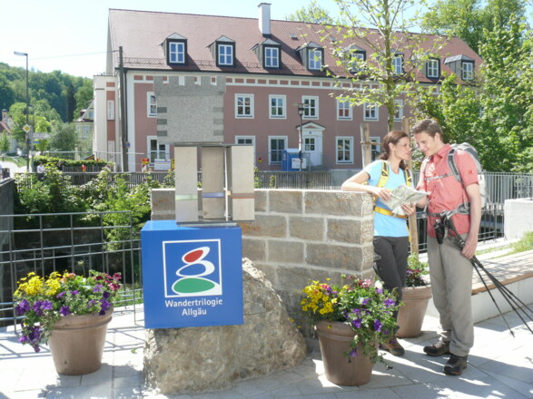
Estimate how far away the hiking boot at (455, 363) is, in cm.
377.6
